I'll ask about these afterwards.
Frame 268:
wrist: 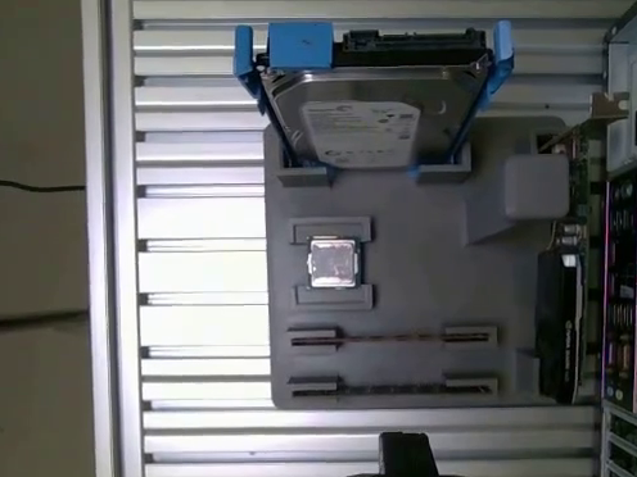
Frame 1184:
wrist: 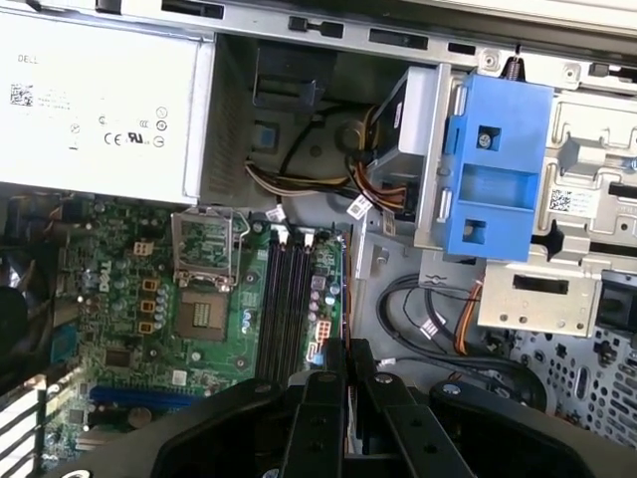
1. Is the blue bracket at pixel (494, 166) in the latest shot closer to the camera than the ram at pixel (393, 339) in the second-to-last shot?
Yes.
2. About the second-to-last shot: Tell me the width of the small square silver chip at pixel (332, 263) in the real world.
0.036 meters.
